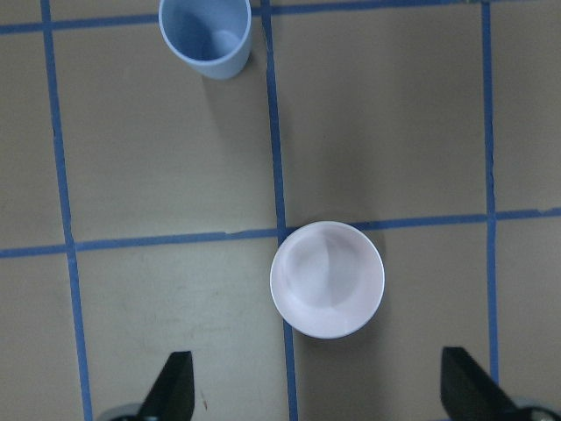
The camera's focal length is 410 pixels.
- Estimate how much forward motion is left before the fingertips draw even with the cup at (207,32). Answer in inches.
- about 12.1 inches
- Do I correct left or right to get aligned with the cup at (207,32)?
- left
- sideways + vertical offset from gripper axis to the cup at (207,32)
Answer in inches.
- left: 3.8 inches; up: 8.6 inches
